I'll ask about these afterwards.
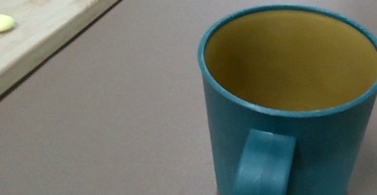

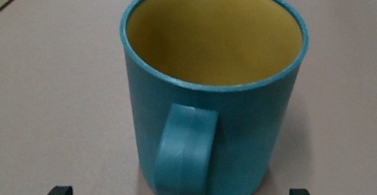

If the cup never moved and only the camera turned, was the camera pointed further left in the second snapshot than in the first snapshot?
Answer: no
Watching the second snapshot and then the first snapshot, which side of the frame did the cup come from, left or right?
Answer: left
